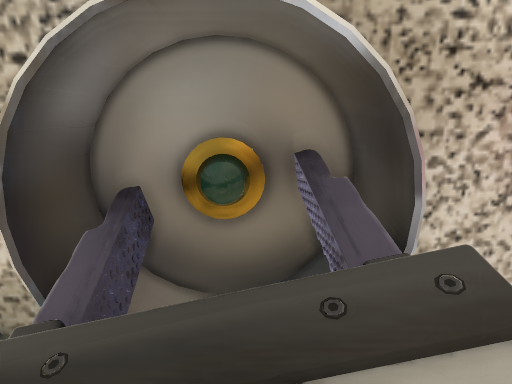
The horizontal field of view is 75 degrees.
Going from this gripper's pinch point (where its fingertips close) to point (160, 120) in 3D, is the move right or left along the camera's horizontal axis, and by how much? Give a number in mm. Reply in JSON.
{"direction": "left", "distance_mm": 33}

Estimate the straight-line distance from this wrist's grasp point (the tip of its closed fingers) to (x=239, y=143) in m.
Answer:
0.030

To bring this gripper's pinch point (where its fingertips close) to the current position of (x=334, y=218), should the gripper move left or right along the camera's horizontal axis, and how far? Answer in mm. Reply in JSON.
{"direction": "right", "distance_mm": 40}

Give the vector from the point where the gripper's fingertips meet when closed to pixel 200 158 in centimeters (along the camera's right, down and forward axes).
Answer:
(-1.3, -1.5, 1.8)

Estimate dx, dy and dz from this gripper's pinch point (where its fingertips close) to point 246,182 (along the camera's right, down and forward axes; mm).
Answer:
(11, -3, 18)

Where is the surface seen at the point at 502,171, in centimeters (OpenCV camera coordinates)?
(17.1, -1.4, 23.1)

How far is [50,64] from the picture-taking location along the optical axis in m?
0.110

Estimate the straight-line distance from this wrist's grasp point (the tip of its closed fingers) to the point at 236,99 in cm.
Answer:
4.9

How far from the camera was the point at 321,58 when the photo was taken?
0.461ft

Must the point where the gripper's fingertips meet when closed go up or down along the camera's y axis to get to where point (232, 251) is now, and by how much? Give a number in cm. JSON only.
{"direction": "down", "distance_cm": 3.6}

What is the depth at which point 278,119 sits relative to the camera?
173 millimetres

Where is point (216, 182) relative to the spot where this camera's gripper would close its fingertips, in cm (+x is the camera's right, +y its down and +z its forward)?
(-0.4, -0.3, 1.2)

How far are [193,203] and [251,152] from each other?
0.041 meters

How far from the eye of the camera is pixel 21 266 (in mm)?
123

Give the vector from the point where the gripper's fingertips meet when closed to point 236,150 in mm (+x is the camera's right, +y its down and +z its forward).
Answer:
(6, -19, 18)

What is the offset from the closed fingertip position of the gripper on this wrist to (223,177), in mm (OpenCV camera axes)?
(0, -5, 12)

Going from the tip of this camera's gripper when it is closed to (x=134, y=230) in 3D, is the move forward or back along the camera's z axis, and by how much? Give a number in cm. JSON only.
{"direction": "back", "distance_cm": 2.1}

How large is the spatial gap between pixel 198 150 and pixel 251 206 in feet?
0.133

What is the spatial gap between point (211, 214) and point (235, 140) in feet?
0.137

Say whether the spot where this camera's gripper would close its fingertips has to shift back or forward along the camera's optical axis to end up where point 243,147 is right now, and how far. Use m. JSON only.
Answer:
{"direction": "forward", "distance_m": 0.018}
